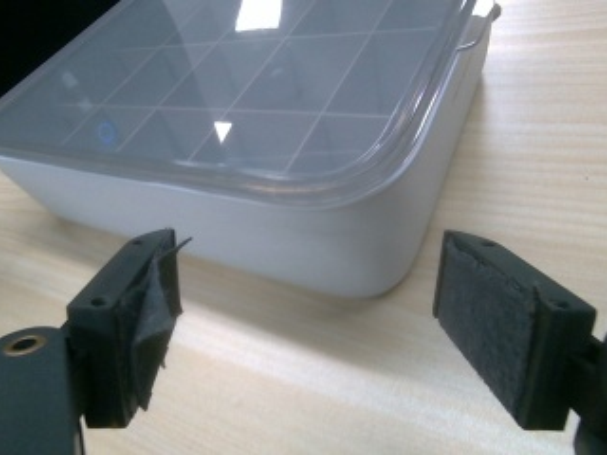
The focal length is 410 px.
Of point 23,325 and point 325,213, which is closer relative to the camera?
point 325,213

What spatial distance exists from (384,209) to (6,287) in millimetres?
286

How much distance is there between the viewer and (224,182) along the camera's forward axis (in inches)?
6.62

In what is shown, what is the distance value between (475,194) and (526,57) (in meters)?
0.130

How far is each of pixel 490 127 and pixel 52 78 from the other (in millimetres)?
313

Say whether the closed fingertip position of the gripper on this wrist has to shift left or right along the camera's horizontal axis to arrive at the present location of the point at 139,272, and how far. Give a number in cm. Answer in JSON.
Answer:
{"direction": "left", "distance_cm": 3.1}

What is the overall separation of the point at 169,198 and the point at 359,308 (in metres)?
0.111

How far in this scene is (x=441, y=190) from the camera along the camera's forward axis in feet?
0.798

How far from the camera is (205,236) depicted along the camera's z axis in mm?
221

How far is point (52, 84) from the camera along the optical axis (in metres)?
0.291

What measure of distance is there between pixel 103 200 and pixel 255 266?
0.339ft

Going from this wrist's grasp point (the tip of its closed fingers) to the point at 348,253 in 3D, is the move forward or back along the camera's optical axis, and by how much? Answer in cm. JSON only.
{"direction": "forward", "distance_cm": 6.9}

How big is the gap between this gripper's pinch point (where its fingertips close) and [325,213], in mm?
51

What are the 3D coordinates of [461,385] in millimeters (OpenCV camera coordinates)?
(68, 68, 182)

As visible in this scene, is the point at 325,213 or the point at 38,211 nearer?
the point at 325,213

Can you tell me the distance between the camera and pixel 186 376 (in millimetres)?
212

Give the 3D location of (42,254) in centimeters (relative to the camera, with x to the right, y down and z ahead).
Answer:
(-20.1, 2.1, 30.0)

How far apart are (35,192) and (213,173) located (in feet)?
0.630

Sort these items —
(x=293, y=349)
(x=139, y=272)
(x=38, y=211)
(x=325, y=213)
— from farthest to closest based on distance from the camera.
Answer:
1. (x=38, y=211)
2. (x=293, y=349)
3. (x=325, y=213)
4. (x=139, y=272)

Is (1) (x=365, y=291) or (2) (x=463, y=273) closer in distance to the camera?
(2) (x=463, y=273)

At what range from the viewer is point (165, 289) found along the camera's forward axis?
87mm

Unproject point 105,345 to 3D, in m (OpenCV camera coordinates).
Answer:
(-0.033, 0.020, 0.065)

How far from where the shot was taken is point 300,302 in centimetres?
22.4

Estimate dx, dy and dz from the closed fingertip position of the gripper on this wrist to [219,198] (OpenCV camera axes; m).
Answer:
(-0.036, -0.021, 0.063)

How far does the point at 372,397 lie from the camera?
18.7cm

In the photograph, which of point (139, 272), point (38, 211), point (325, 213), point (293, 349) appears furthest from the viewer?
point (38, 211)

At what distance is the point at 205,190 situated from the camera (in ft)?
0.575
